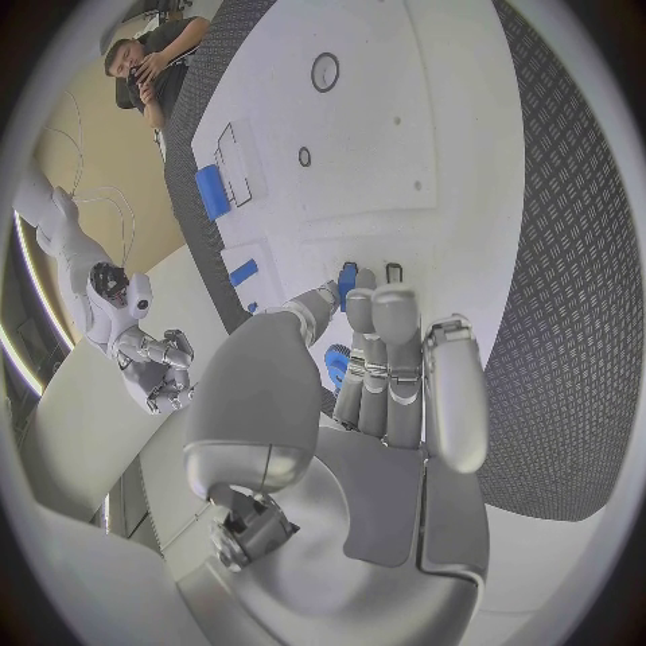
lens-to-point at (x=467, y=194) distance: 0.069 m
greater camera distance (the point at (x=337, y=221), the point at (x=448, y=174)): the point at (x=337, y=221)
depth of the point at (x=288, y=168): 0.129 m
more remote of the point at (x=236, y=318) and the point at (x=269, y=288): the point at (x=236, y=318)
